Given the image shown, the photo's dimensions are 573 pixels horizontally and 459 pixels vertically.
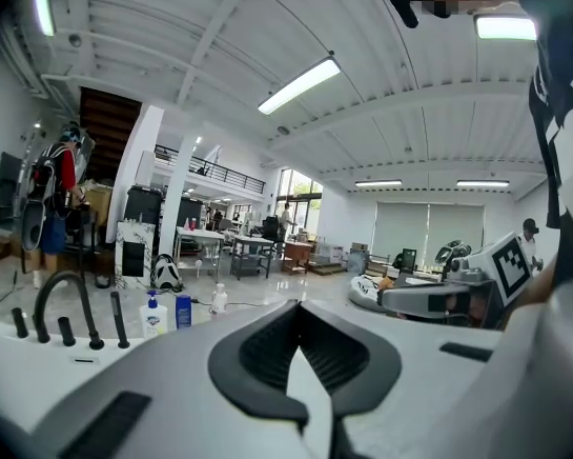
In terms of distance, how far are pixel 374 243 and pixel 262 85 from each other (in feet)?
16.361

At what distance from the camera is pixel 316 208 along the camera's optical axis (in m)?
4.997

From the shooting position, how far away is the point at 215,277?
272.5 cm

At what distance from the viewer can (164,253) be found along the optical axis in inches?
84.07

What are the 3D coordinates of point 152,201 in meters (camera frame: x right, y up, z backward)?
(-2.158, 0.427, -2.136)

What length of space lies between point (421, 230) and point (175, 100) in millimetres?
6450

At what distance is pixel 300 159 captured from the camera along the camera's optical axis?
378.3cm

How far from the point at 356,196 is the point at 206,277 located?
480.2 cm

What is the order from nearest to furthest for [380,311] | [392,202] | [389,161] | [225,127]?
[380,311]
[225,127]
[389,161]
[392,202]

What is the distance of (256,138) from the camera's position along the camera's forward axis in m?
2.871

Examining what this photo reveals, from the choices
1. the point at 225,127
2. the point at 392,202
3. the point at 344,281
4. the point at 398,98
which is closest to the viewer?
the point at 398,98

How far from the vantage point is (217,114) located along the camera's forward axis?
2255 mm

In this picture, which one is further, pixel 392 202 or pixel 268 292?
pixel 392 202

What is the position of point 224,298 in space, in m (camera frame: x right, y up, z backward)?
(-0.236, -0.261, -0.559)

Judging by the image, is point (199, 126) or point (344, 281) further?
point (344, 281)

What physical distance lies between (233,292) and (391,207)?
487.2 centimetres

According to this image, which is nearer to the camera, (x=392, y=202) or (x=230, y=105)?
(x=230, y=105)

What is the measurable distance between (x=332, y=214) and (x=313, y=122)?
3554 mm

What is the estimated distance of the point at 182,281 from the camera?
2238mm

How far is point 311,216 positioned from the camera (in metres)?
5.078

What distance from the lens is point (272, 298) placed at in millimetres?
2335

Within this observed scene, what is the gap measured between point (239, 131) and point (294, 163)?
157.1 centimetres

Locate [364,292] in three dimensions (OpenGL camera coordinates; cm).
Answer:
(129.5, -107.0, -238.9)
